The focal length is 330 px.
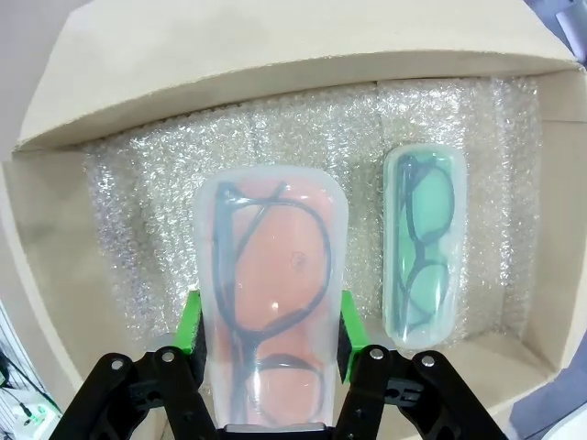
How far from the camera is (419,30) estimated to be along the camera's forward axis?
0.139 metres

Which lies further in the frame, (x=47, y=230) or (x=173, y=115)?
(x=173, y=115)

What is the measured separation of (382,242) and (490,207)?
104mm

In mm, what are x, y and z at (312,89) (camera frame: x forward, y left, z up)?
(222, -13, 98)

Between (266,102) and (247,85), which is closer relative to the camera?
(247,85)

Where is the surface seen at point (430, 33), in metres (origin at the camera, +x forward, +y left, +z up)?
(0.138, -0.069, 0.099)

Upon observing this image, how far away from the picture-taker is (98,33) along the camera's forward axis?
0.515 ft

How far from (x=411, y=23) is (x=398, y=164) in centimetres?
10.0

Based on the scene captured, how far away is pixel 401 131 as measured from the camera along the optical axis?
9.21 inches

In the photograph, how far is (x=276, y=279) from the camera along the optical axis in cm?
12.7

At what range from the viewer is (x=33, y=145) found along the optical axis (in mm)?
147

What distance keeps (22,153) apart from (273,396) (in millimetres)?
191

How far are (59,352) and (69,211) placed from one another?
0.093m

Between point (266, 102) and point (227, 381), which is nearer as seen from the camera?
point (227, 381)

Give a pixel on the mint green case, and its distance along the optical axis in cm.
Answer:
[424,244], 22.8 cm

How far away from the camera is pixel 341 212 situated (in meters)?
0.129

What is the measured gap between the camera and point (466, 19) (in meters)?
0.143

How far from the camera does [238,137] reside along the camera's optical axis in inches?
8.99

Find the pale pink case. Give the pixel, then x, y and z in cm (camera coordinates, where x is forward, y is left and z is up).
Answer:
(271, 266), at (12.7, 0.9, -1.5)
